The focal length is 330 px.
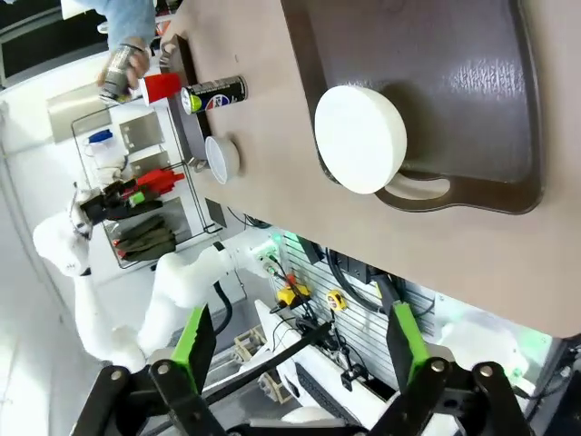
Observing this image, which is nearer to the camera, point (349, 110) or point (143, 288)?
point (349, 110)

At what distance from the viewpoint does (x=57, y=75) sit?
2.607m

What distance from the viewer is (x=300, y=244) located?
912 mm

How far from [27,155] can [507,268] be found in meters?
3.938

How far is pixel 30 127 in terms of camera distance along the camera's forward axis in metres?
2.579

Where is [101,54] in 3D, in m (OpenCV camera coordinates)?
(-2.112, -1.862, 2.815)

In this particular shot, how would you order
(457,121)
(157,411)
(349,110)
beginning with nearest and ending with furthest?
(157,411) → (457,121) → (349,110)

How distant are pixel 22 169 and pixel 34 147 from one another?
27.7 cm

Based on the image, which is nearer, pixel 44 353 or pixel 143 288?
pixel 44 353

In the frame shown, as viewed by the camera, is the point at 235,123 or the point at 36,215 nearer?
the point at 235,123

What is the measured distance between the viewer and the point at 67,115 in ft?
9.162

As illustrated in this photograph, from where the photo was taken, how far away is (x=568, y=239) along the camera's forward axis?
208 millimetres

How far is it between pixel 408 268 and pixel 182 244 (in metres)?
4.259

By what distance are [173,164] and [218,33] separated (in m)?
3.447

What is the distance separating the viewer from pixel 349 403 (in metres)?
0.958

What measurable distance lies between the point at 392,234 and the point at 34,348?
3.204 m

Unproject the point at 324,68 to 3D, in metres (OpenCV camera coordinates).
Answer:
(0.037, -0.195, 0.380)

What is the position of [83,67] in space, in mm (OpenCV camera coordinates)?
(-2283, -1694, 2747)

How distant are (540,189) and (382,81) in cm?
19.4

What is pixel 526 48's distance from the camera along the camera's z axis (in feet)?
0.550

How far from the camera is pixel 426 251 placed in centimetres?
36.6

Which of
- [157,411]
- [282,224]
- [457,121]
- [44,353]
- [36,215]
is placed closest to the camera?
[157,411]

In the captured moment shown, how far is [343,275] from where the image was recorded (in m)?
0.818
